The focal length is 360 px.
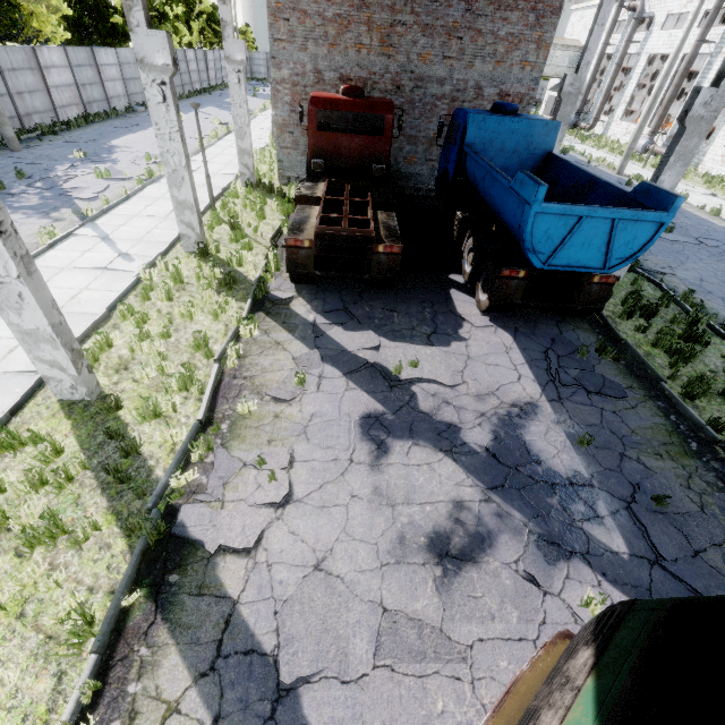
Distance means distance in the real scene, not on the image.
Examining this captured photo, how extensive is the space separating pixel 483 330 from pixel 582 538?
4.94m

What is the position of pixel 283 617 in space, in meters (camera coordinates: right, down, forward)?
(-0.86, 2.79, 3.96)

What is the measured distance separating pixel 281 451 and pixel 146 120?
3092 cm

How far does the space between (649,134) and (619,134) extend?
636 centimetres

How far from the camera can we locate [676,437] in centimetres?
657

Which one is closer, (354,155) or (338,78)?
(354,155)

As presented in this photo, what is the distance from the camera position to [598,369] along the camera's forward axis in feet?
26.0

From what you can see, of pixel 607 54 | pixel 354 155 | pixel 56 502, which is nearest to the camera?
pixel 56 502

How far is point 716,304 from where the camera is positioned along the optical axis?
10797 mm

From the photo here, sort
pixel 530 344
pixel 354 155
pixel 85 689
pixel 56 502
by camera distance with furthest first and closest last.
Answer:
1. pixel 354 155
2. pixel 530 344
3. pixel 56 502
4. pixel 85 689

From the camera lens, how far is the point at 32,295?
4855 millimetres

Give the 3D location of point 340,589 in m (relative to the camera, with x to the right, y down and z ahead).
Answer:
(-0.26, 2.68, 4.29)

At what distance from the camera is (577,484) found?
18.6 ft

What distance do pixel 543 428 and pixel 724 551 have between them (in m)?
2.71

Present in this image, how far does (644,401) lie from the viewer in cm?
725

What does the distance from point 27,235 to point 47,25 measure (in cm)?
2908

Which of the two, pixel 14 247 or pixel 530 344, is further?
pixel 530 344

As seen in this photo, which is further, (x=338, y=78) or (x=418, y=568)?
(x=338, y=78)

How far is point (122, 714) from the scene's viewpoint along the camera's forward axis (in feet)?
11.1

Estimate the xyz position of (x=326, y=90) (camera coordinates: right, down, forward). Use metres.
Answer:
(-1.43, -10.89, 14.48)

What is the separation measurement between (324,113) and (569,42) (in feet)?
153

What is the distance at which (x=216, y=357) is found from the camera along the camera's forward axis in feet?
23.1

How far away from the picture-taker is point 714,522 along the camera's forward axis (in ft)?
17.4
